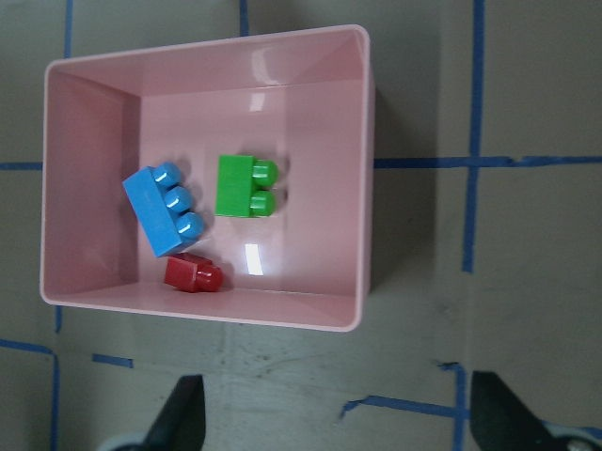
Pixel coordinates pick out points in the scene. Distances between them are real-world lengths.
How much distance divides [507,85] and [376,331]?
0.265 metres

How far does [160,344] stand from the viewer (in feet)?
1.694

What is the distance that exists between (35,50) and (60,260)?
0.310 metres

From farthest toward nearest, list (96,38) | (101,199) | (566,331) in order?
(96,38), (101,199), (566,331)

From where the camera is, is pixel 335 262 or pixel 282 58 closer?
pixel 282 58

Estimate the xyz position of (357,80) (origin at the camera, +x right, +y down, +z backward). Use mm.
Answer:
(55, -147, -442)

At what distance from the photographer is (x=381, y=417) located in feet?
1.443

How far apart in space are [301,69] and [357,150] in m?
0.097

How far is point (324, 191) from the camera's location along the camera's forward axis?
1.487 ft

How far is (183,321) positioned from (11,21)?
47.0 cm

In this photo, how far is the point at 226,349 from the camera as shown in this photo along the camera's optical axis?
49.1cm

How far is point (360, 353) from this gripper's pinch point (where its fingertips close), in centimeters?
29.8

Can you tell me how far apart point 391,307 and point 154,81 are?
1.128ft

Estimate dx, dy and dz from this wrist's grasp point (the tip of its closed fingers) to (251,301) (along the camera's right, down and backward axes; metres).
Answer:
(-0.062, 0.017, -0.272)

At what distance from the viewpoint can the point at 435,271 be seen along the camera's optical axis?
0.424 m

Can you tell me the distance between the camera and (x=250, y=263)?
47.9cm

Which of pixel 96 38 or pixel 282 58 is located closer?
pixel 282 58

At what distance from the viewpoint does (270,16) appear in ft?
1.554

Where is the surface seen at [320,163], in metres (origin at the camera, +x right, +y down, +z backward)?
(0.018, -0.065, -0.455)

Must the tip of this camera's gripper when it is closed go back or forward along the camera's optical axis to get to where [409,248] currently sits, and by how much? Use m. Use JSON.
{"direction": "forward", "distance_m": 0.270}

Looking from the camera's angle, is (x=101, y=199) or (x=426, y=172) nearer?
(x=426, y=172)

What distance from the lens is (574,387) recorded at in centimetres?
38.9

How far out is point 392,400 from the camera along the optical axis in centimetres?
43.7

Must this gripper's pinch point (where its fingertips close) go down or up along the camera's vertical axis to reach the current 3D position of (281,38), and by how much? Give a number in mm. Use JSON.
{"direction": "up", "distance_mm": 214}

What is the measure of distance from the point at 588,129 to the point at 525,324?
183mm

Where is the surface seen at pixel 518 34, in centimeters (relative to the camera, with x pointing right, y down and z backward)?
(19.8, -17.6, -40.0)

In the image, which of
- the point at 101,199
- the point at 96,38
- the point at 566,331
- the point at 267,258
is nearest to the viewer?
the point at 566,331
